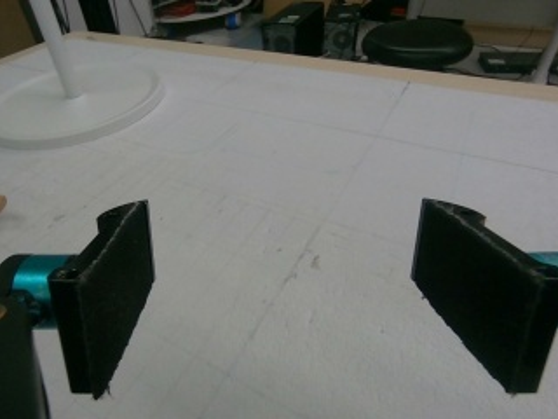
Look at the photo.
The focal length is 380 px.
Query: I need the depth offset of the point at [384, 229] relative to the point at [95, 346], please.
Result: 200 mm
Query: Which is farther out, the point at [447, 362] or the point at [278, 98]?
Result: the point at [278, 98]
Query: Is the point at [328, 117] more in the foreground than the point at [262, 159]? Answer yes or no.
Result: no
Query: From this vantage point, how far off is the point at [13, 264]?
Result: 71 mm
Query: Please compute the straight-line distance between the point at [384, 229] and the point at [13, 264].
Result: 231 mm
